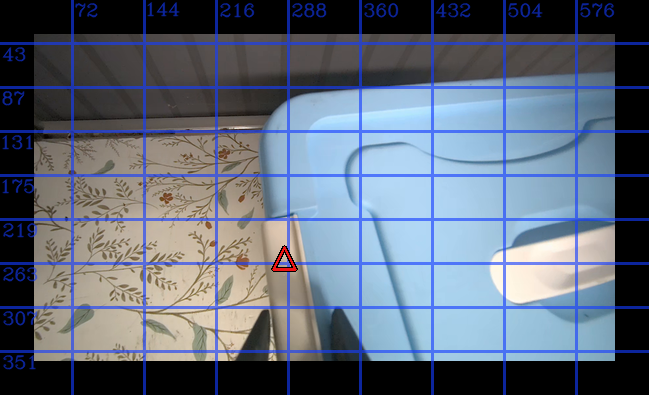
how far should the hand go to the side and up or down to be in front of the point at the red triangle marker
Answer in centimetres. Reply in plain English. Pointing the fingers straight at the point at the red triangle marker calls for a shift of 0.6 cm to the left and 1.9 cm up.
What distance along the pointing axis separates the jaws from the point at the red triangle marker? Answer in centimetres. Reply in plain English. Along the gripper's pointing direction, the point at the red triangle marker lies ahead of the fingertips by 1.7 cm.
